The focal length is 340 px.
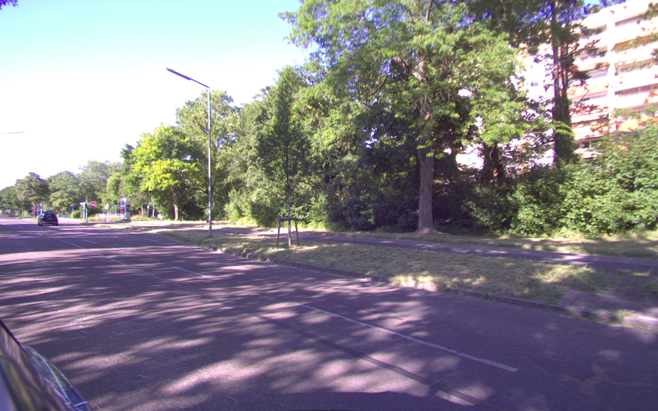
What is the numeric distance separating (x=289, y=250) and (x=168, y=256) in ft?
15.5

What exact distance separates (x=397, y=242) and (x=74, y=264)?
40.6 feet

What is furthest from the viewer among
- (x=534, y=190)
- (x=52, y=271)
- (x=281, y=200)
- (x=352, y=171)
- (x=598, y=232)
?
(x=281, y=200)

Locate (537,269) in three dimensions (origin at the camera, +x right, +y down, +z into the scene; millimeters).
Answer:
(5223, 1544, 8358)

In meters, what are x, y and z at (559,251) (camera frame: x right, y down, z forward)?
(8.35, 1.62, 12.12)

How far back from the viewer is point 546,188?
16344 millimetres

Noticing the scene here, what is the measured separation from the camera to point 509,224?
63.2ft

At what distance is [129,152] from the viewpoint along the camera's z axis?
47295 mm

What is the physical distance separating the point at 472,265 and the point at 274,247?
7.81 meters

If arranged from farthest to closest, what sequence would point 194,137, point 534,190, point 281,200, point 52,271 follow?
point 194,137 > point 281,200 > point 534,190 > point 52,271

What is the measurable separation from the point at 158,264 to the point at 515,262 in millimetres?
10370

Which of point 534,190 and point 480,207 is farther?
point 480,207

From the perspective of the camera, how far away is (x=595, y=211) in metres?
15.7

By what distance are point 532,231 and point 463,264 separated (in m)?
10.6

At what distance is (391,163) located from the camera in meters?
18.9

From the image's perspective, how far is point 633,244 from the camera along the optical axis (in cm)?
1378

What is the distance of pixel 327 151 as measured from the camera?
2688cm

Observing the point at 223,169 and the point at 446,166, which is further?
the point at 223,169

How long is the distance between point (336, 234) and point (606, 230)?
13.1 metres

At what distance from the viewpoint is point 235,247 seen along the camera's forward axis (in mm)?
14938

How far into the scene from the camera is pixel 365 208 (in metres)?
21.9

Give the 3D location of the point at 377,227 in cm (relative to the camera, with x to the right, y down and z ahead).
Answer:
(336, 142, 2154)

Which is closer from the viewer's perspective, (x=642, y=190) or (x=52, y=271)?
(x=52, y=271)
